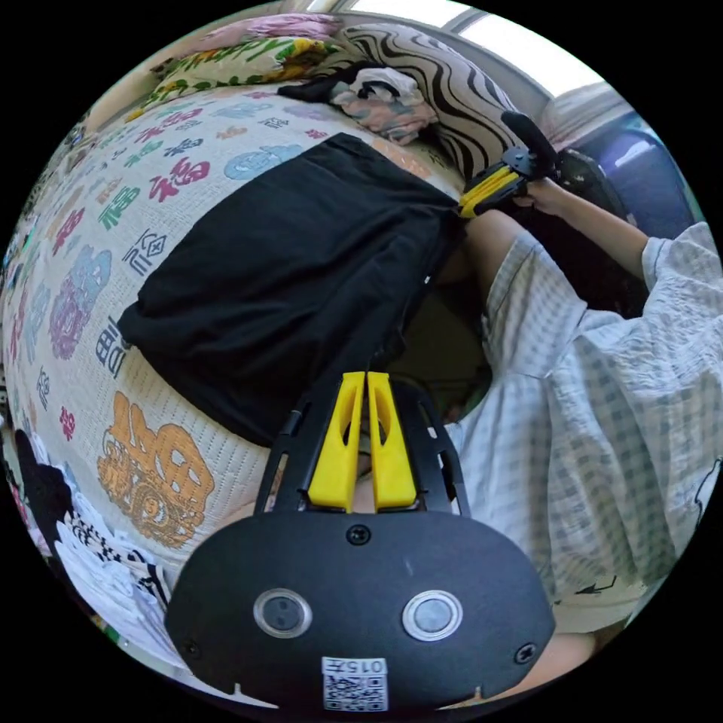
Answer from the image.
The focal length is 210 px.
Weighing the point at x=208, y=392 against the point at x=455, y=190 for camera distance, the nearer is the point at x=208, y=392.
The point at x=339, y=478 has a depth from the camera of 6.6 cm.
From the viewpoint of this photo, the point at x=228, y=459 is 18.7 cm away.
